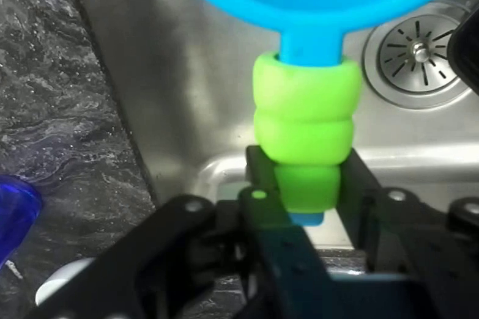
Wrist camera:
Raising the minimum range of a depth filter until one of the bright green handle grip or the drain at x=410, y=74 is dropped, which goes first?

the bright green handle grip

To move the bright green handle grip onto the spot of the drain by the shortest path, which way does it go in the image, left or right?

right

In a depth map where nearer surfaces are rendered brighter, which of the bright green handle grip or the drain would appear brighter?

the bright green handle grip

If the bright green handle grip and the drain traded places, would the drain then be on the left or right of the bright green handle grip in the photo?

left

